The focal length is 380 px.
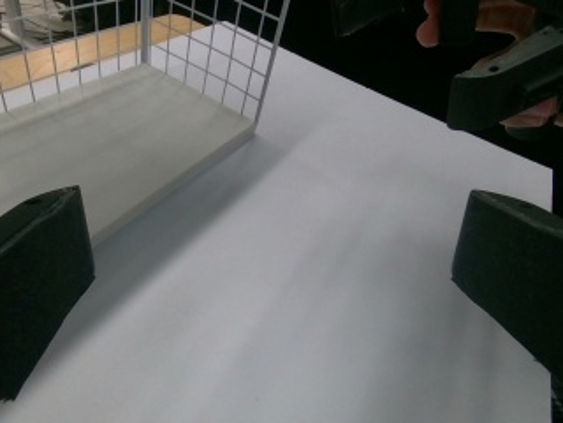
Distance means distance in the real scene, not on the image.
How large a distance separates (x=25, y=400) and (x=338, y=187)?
0.956 ft

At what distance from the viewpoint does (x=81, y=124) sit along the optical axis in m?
0.313

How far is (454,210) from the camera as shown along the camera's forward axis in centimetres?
39.8

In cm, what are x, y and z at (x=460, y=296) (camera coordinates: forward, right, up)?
(31.5, 14.0, -6.8)

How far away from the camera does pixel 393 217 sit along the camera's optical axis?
0.363 m

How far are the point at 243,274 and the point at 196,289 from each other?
37 millimetres

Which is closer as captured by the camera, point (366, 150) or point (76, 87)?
point (76, 87)

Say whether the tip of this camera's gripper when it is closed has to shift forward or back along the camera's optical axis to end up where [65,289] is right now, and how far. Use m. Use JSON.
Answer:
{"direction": "back", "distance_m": 0.033}

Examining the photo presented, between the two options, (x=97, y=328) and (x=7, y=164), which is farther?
(x=7, y=164)

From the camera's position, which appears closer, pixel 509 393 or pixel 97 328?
pixel 97 328

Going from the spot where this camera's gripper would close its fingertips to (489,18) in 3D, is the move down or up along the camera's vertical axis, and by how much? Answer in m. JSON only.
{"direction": "up", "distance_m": 0.103}

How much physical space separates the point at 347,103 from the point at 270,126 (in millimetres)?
141

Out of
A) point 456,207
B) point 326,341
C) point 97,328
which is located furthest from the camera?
point 456,207

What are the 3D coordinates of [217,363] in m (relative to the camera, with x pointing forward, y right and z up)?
(0.220, -0.038, -0.089)

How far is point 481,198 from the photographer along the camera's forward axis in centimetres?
8.9

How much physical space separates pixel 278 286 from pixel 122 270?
10.8 cm

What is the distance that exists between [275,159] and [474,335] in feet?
0.724

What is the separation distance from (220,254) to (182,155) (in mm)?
97

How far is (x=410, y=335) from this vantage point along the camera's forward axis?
0.275m

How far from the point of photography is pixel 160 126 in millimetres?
341

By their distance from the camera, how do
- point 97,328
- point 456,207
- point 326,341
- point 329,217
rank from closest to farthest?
point 97,328 < point 326,341 < point 329,217 < point 456,207

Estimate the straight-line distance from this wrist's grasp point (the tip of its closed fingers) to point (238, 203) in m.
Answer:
0.215

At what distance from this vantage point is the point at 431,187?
16.45 inches

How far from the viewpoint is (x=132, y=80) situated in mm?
383

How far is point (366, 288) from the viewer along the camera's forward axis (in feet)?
0.966

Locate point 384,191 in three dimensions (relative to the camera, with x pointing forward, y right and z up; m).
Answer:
(0.390, 0.101, 0.020)

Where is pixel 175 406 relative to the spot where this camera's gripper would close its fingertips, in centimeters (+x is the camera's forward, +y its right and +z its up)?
(9.0, -5.1, -10.8)
